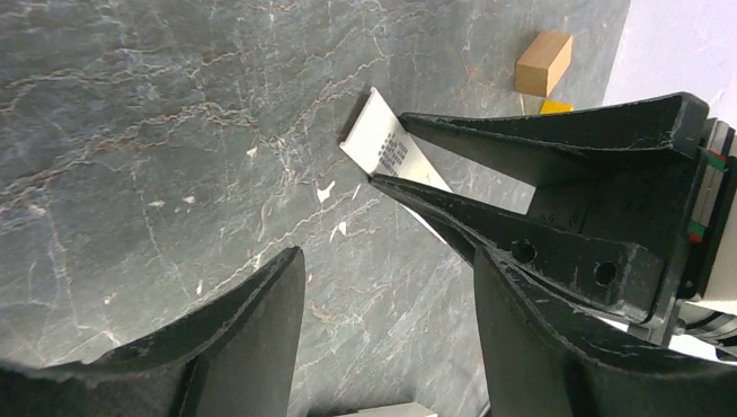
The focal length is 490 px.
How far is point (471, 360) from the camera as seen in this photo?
1.594 feet

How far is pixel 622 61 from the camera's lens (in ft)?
2.21

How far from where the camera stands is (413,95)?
0.774ft

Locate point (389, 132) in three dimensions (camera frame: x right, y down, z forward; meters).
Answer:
(0.010, -0.034, 0.220)

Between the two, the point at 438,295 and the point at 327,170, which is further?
the point at 438,295

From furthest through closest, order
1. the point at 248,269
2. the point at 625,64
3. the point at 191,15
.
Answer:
1. the point at 625,64
2. the point at 248,269
3. the point at 191,15

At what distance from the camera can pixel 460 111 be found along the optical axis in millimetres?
286

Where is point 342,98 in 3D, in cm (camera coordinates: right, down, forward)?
(-1.0, -4.4, 19.3)

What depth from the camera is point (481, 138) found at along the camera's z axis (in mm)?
200

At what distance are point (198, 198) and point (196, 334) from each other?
0.246 ft

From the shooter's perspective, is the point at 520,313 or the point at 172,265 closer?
the point at 520,313

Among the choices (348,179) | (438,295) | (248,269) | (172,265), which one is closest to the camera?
(172,265)

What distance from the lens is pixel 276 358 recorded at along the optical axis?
0.11 m

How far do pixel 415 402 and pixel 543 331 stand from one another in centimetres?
31.4

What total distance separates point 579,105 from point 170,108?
0.52 meters

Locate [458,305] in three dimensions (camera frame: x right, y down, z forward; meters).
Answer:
(0.073, 0.079, 0.395)

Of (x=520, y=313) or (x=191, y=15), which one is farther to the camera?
(x=191, y=15)

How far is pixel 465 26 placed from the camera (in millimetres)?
260

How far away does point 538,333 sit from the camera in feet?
0.27

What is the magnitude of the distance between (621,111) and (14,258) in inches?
7.29

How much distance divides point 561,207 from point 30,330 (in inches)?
7.47

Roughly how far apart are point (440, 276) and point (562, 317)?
25.6 cm

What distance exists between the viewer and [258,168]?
0.17 m
